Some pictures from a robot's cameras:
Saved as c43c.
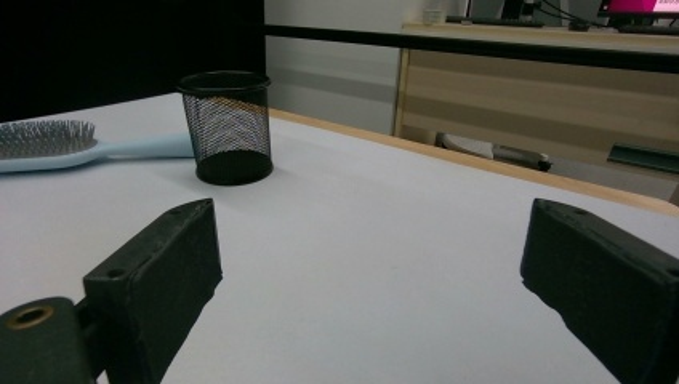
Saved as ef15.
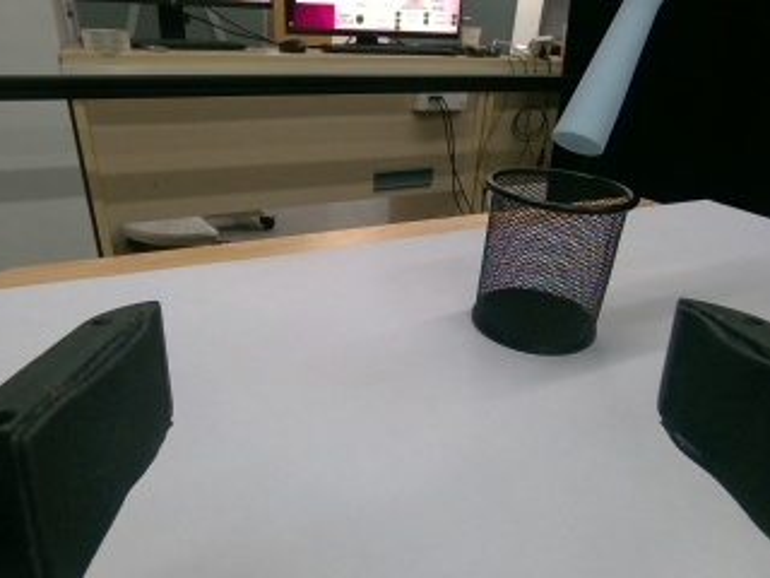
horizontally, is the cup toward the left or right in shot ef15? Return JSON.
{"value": "right"}

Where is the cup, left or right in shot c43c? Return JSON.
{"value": "left"}

